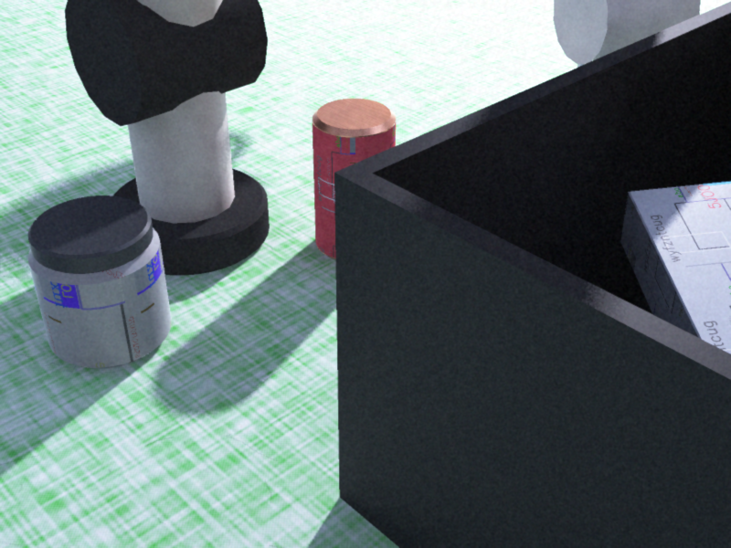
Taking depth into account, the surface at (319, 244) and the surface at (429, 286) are 14.3 in apart.
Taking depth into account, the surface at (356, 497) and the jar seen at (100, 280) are 8.7 in apart.
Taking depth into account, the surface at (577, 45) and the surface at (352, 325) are 16.1 in apart.
